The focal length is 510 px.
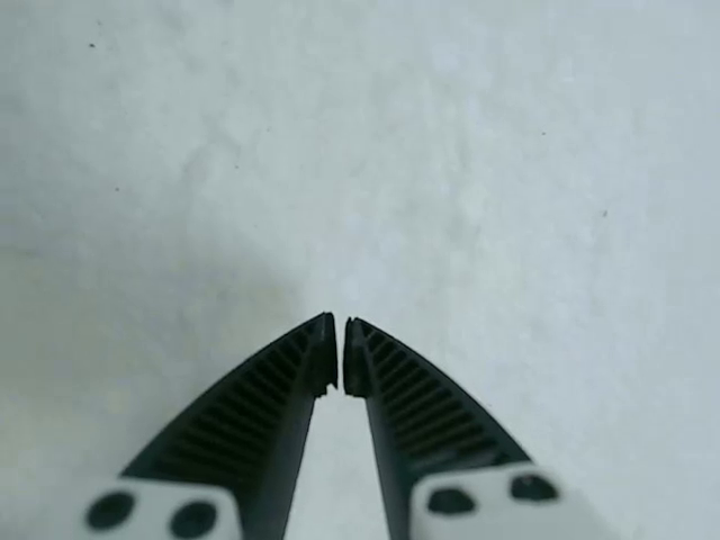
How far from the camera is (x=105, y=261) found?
139mm

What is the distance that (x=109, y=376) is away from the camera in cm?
13.9

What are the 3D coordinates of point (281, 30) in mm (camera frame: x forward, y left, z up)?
(147, 26, 69)

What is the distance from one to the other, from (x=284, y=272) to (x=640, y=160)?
11.9 cm

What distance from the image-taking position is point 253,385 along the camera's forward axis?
0.10 metres

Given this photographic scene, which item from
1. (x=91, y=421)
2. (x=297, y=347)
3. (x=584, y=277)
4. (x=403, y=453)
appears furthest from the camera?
(x=584, y=277)

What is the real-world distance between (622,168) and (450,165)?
0.187 ft

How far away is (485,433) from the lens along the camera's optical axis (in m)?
0.09

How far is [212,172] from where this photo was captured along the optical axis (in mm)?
143

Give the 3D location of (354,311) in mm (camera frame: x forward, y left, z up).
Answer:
(150, 5, -12)

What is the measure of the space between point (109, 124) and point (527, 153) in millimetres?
122

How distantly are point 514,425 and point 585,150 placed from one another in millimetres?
89

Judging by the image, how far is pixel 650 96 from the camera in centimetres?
16.5

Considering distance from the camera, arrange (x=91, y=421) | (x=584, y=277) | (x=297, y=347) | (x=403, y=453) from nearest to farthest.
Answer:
(x=403, y=453), (x=297, y=347), (x=91, y=421), (x=584, y=277)

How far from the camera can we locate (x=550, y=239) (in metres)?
0.16

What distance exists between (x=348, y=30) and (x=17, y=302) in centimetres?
11.9

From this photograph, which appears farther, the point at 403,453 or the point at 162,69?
the point at 162,69

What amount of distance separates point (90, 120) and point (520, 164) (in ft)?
0.41

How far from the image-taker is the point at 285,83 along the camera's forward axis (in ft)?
0.48

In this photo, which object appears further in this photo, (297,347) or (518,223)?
(518,223)

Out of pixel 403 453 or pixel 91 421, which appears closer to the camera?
pixel 403 453

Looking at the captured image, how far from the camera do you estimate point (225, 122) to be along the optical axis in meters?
0.14

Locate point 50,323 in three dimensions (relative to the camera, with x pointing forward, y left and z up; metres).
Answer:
(0.136, 0.086, -0.014)
